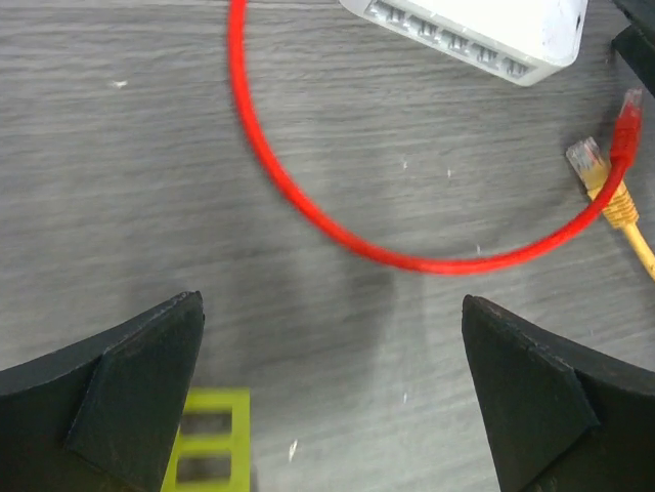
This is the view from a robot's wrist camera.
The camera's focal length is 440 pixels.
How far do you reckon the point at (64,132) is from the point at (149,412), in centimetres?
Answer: 9.6
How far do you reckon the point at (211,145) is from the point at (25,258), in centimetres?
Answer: 6.9
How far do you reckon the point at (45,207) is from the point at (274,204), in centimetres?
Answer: 7.4
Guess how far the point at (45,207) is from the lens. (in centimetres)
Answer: 14.3
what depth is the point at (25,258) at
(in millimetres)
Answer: 141
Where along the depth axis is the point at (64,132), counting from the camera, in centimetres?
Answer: 14.5
